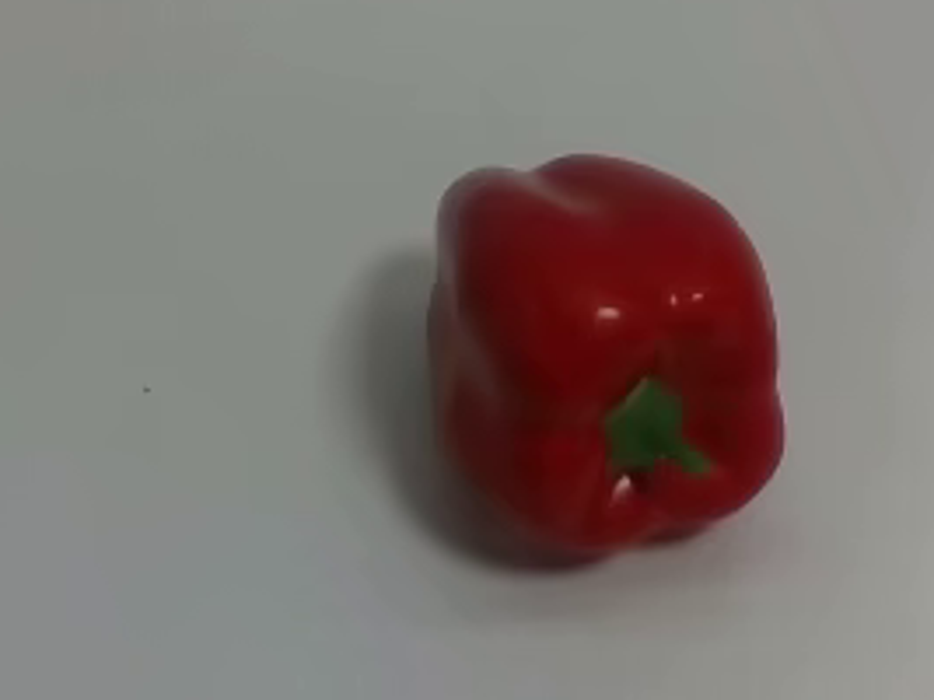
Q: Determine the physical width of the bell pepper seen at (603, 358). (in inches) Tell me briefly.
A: About 3 inches.
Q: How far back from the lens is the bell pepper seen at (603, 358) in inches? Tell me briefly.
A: Maybe 16 inches.
